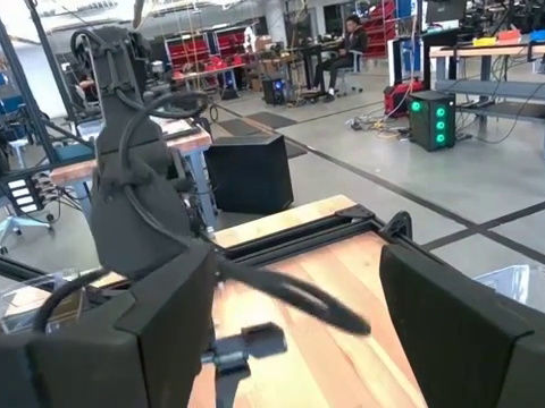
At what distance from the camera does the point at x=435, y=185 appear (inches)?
About 108.3 inches from the camera.
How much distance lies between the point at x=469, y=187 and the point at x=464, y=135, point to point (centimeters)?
Just about 124.9 centimeters.
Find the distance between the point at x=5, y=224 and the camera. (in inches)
Close to 117.1 inches.
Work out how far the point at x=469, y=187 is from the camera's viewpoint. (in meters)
I'd say 2.623 meters.
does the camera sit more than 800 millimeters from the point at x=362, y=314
Nope.
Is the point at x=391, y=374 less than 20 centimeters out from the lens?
Nope.
